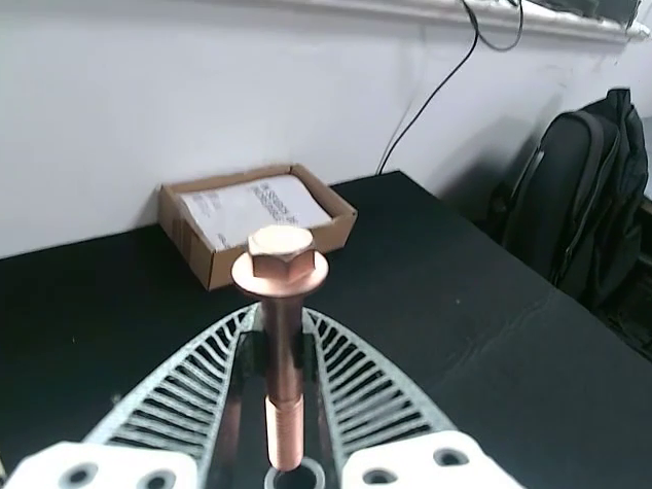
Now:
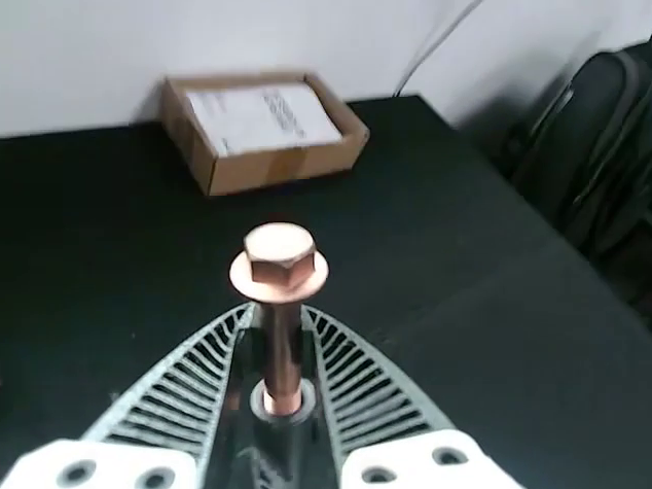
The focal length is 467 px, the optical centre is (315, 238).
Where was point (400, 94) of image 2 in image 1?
[382, 172]
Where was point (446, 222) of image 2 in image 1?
[443, 288]
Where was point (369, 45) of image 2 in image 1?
[347, 133]
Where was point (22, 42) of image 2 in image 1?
[27, 169]
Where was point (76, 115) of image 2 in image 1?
[79, 228]
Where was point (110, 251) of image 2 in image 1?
[116, 355]
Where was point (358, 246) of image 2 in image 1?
[359, 322]
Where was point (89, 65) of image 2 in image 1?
[90, 182]
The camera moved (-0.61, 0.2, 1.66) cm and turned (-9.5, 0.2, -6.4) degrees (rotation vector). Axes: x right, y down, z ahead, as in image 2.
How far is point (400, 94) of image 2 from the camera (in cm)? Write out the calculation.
In image 1: (382, 172)
Lens distortion: small
With the camera's turn undone = (382, 172) rotated by (9.5, -0.2, 6.4) degrees = (394, 99)
Shift in x = 394 - 400 = -6 px, too small to triangulate
Depth by eye ≈ 71.0 cm
